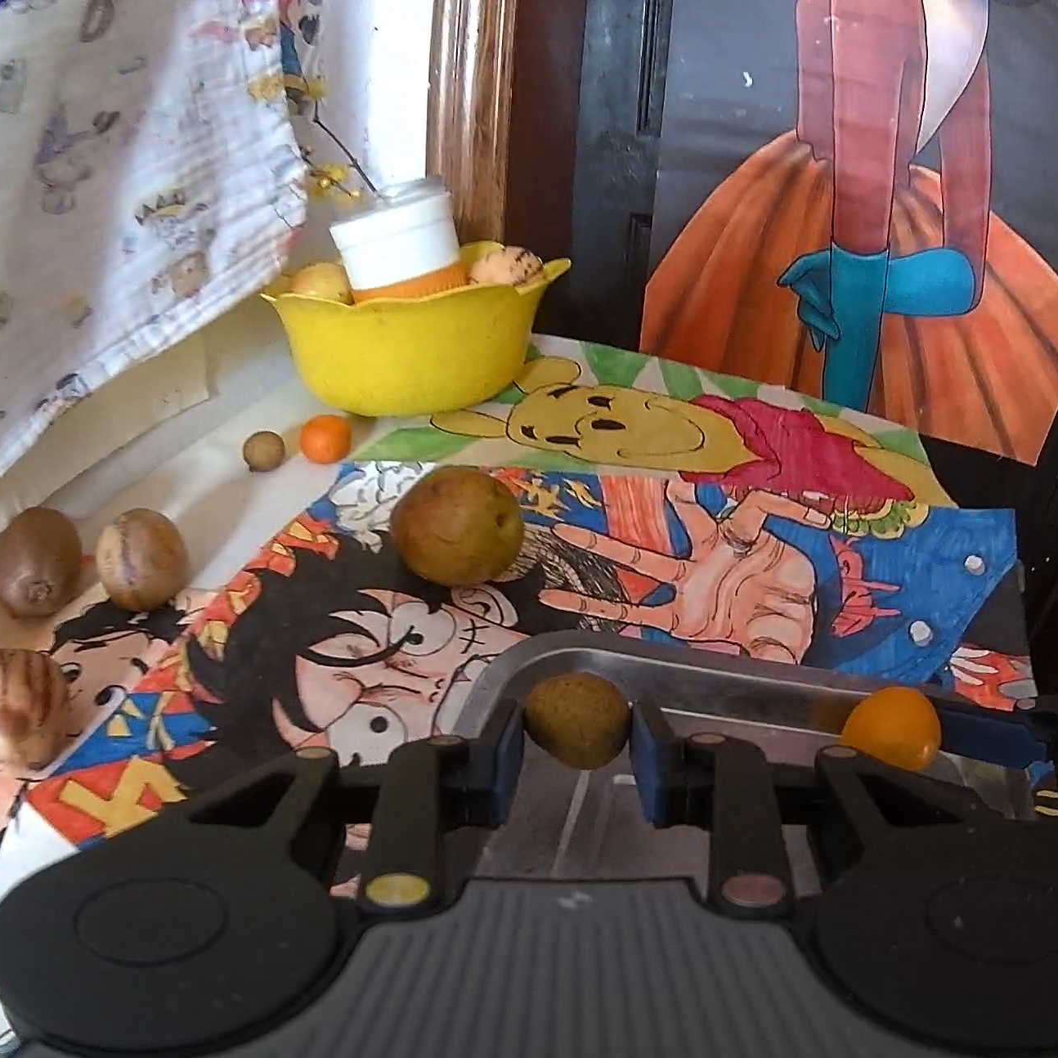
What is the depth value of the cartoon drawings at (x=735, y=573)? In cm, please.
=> ~26.9 cm
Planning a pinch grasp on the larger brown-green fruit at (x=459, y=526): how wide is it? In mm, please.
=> ~55 mm
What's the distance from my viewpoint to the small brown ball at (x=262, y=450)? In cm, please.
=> ~33.5 cm
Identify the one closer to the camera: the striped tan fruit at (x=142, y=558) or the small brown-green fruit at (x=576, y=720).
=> the small brown-green fruit
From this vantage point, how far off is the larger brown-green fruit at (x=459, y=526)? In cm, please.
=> ~24.0 cm
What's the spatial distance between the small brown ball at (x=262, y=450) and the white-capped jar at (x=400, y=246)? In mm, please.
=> ~155 mm
